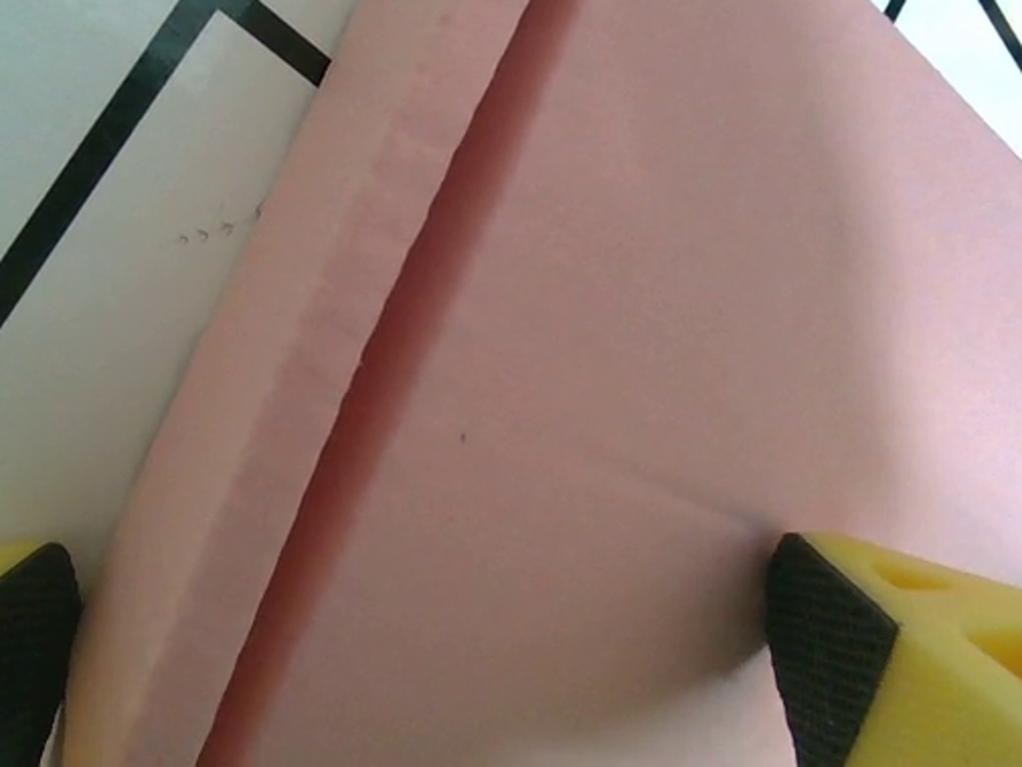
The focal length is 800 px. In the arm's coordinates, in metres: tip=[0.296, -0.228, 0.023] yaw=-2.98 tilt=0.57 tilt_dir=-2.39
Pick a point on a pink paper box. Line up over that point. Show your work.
Pink paper box: pixel (656, 296)
Where the gripper would land: (415, 577)
Offset right in the image ≈ 0.022 m
Offset up in the image ≈ 0.034 m
Image right, in the arm's axes = (cos(yaw), sin(yaw)) = (cos(-2.98), sin(-2.98)) = (-0.987, -0.161)
Image up, in the arm's axes = (-sin(yaw), cos(yaw)) = (0.161, -0.987)
Move = offset right * image right + offset up * image up = 0.022 * (-0.987, -0.161) + 0.034 * (0.161, -0.987) = (-0.016, -0.037) m
Target = tip + move = (0.296, -0.228) + (-0.016, -0.037) = (0.280, -0.265) m
Distance to move = sqrt((-0.016)^2 + (-0.037)^2) = 0.040 m
Lined up before moving (within 0.02 m)? 0.040 >= 0.02, so no
